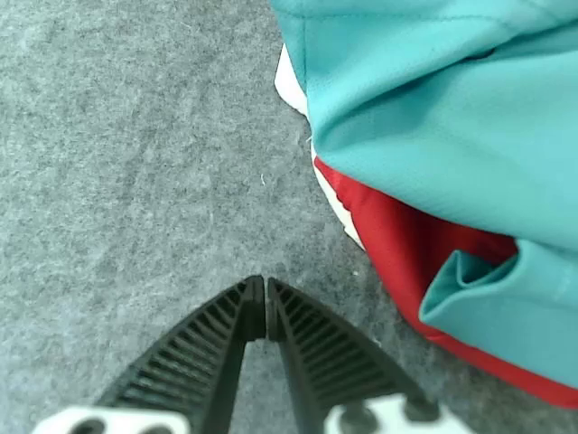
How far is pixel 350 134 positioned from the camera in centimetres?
11.8

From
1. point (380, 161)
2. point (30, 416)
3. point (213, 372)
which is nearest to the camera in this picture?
point (213, 372)

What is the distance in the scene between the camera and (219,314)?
11.2cm

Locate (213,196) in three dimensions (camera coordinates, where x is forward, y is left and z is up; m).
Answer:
(0.167, 0.030, 0.009)

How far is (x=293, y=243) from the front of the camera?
0.16m

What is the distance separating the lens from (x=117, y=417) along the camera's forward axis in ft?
0.24

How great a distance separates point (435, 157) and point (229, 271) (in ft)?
0.29

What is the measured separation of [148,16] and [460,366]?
0.654 ft

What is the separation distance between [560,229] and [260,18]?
157 mm

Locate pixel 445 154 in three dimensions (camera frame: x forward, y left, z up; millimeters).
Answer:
(105, -41, 16)

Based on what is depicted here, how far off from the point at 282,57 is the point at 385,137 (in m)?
0.09

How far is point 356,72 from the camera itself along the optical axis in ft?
0.37

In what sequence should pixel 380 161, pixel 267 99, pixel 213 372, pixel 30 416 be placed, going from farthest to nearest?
pixel 267 99, pixel 30 416, pixel 380 161, pixel 213 372

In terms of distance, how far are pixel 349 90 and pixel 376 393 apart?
0.08 m

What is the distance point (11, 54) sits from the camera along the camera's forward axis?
0.18 metres

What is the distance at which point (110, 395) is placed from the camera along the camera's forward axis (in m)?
0.08

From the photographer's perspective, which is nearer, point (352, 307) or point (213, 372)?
point (213, 372)

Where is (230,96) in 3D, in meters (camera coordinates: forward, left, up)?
(0.180, 0.025, 0.053)

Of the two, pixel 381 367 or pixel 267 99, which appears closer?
pixel 381 367

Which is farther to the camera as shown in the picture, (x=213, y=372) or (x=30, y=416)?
(x=30, y=416)

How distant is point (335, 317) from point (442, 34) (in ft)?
0.25

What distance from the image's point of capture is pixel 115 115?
0.18 metres

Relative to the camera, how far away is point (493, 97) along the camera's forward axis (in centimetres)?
10.2
